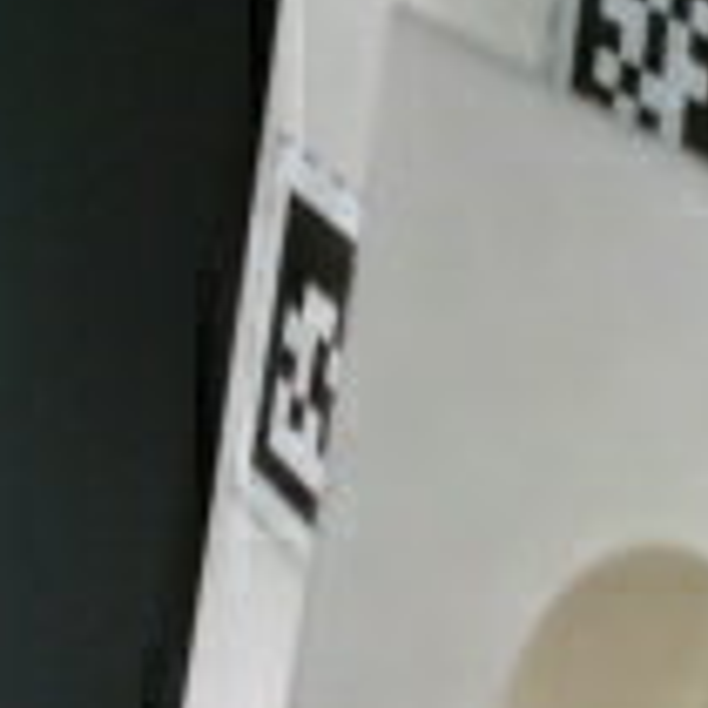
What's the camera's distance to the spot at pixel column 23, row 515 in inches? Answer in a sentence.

The spot at pixel column 23, row 515 appears at a camera distance of 5.8 inches.

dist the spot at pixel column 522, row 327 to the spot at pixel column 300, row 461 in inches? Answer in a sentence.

Going straight from the spot at pixel column 522, row 327 to the spot at pixel column 300, row 461 covers 2.2 inches.

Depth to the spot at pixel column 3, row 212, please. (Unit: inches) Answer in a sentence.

The spot at pixel column 3, row 212 sits 5.6 inches from the camera.

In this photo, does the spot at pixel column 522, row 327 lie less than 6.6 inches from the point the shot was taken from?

yep

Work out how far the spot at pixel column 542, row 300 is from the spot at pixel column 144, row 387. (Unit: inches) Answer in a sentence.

The actual distance between the spot at pixel column 542, row 300 and the spot at pixel column 144, row 387 is close to 3.2 inches.

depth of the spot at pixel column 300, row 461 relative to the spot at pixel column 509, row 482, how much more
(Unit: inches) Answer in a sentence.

From the camera, the spot at pixel column 300, row 461 is more distant than the spot at pixel column 509, row 482 by 2.0 inches.

